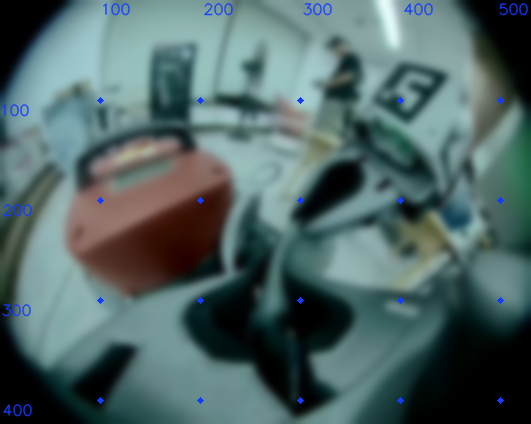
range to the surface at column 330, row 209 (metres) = 0.11
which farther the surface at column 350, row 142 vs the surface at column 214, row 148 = surface at column 214, row 148
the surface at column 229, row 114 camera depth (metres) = 1.86
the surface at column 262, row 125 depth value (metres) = 2.40
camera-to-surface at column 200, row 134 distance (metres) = 1.61
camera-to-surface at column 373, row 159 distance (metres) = 0.09
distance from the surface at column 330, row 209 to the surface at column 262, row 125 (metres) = 2.90
